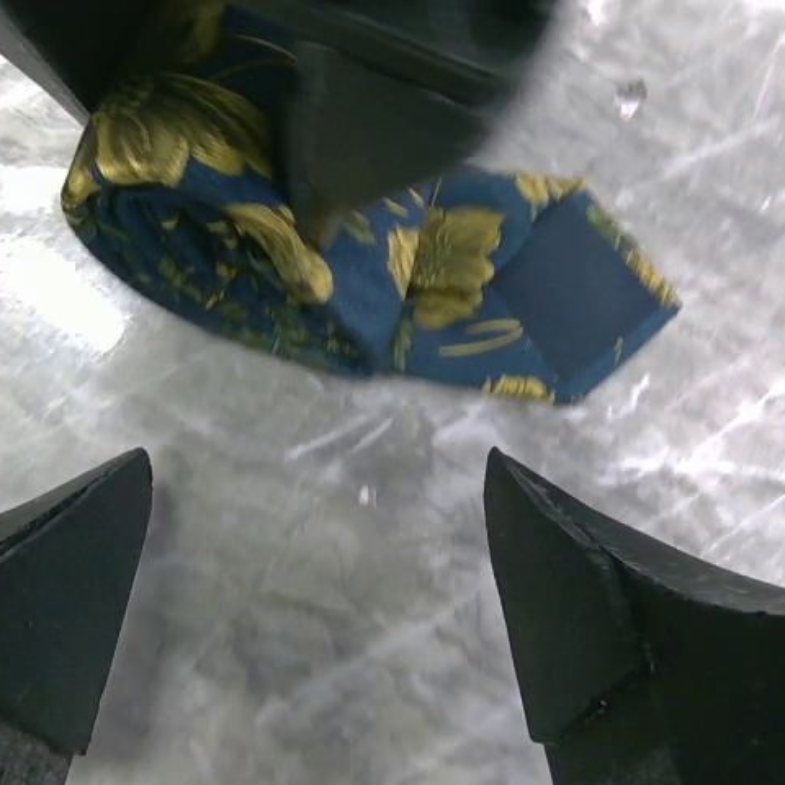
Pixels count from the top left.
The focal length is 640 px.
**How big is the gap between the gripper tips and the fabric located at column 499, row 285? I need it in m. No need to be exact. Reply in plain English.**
Distance from the fingertips to the fabric: 0.08 m.

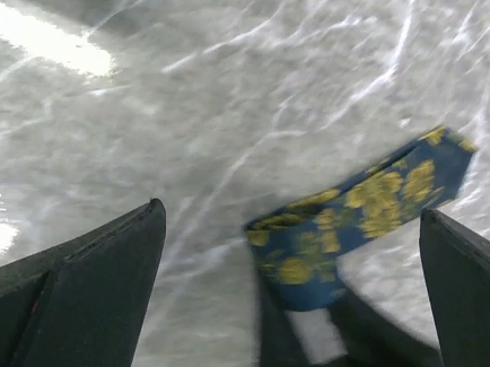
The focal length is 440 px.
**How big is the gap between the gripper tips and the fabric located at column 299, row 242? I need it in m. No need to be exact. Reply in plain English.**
Distance from the fingertips to the fabric located at column 299, row 242: 0.11 m.

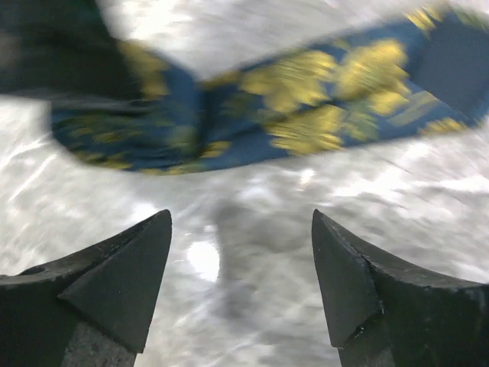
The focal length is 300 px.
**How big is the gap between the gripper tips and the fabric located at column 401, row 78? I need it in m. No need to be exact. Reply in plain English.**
Distance from the fingertips to the fabric located at column 401, row 78: 0.11 m.

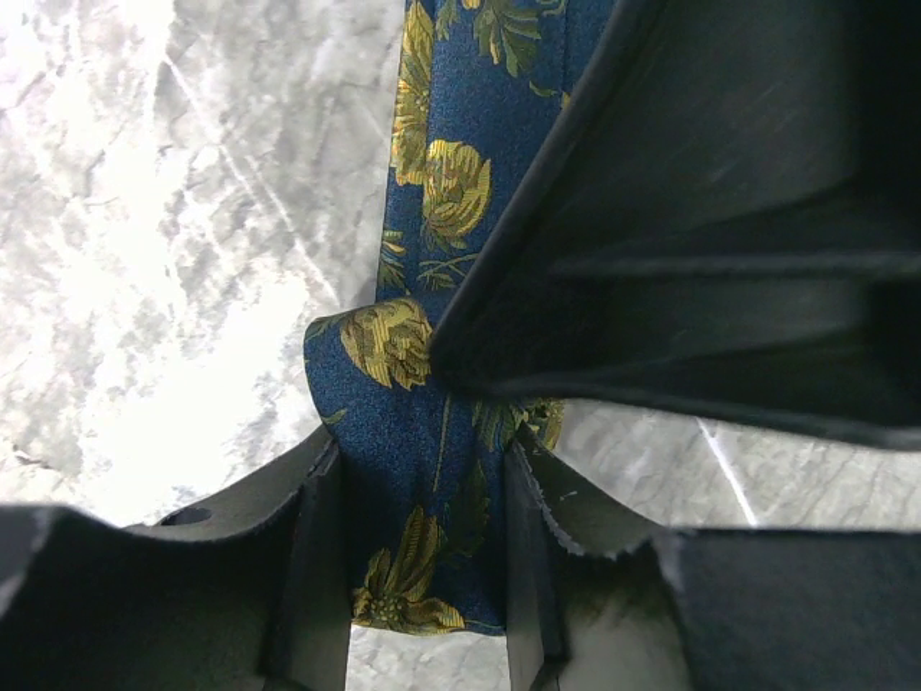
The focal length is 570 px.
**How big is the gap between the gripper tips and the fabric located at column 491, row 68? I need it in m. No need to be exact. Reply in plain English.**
Distance from the fingertips to the fabric: 0.09 m.

